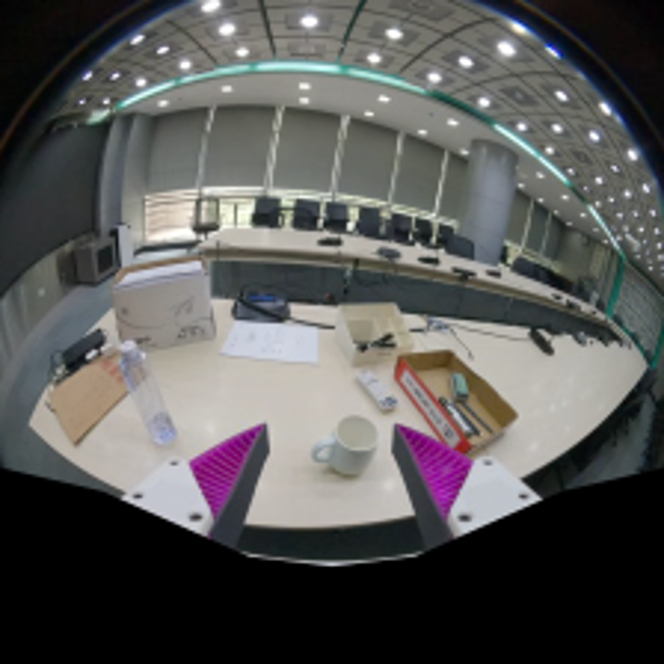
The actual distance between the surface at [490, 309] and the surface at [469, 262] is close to 0.7 meters.
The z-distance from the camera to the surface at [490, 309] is 2.6 meters.
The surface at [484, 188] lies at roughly 3.5 meters from the camera.
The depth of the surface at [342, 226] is 5.1 meters.
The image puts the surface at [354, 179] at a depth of 4.9 meters.
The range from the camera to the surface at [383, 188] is 5.2 meters.
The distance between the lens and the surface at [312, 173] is 4.6 meters.
